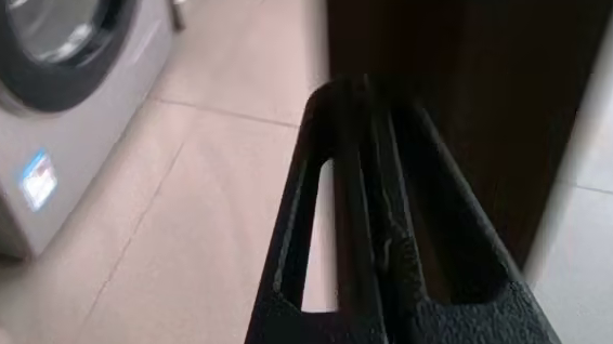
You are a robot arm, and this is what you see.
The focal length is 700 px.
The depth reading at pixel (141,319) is 4.0 ft.
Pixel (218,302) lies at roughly 4.0 ft from the camera.
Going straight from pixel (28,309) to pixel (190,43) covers 2.3 ft.
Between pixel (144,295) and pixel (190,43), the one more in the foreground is pixel (144,295).
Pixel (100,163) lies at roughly 4.5 ft from the camera.
